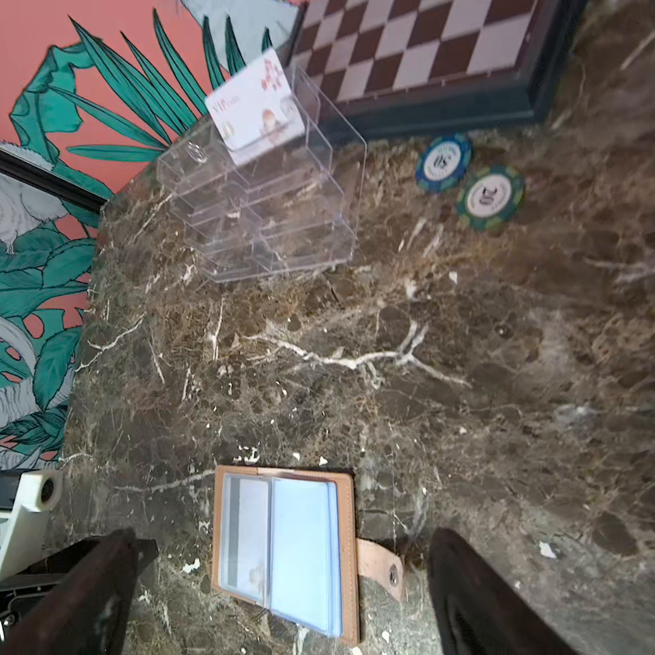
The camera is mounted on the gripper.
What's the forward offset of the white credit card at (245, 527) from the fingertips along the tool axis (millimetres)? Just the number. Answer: 164
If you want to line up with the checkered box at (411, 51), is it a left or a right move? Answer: right
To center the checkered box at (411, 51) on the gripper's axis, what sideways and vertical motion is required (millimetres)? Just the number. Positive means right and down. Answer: [101, -143]
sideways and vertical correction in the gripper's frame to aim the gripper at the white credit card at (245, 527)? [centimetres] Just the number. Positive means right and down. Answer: [-2.7, 20.3]
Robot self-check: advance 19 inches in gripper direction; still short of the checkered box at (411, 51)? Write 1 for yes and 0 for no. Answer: 0
